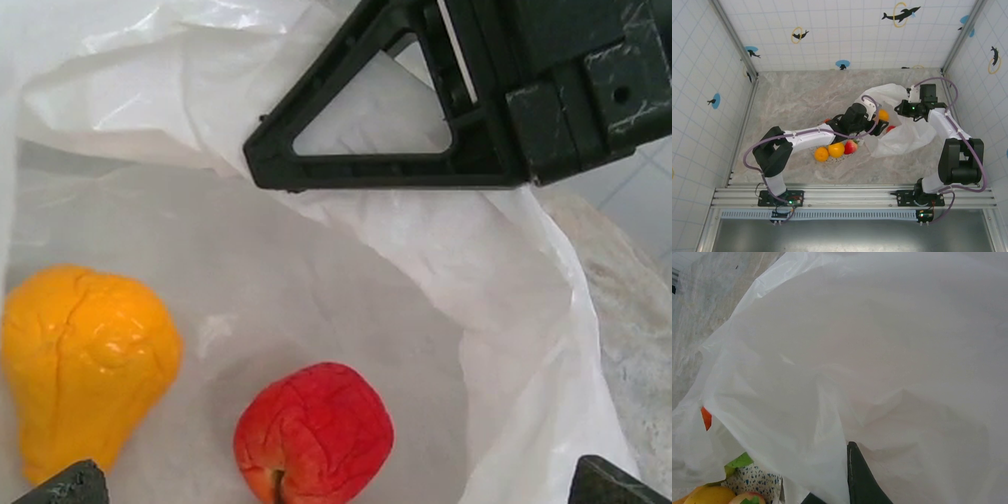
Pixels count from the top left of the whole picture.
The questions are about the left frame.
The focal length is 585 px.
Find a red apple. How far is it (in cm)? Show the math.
Location: (313, 439)
Endpoints: (251, 491), (373, 389)
Span in the image = sqrt((373 - 251)**2 + (491 - 389)**2) = 159 px
Actual span ~ 6.3 cm
Depth = focal length * actual span / span in the image = 585 * 6.3 / 159 = 23.2 cm
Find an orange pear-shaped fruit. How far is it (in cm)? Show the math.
Location: (86, 362)
Endpoints: (72, 265), (114, 463)
Span in the image = sqrt((114 - 72)**2 + (463 - 265)**2) = 202 px
Actual span ~ 7.7 cm
Depth = focal length * actual span / span in the image = 585 * 7.7 / 202 = 22.3 cm
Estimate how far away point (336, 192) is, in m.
0.177
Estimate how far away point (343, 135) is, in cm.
17.2
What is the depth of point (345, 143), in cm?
17.2
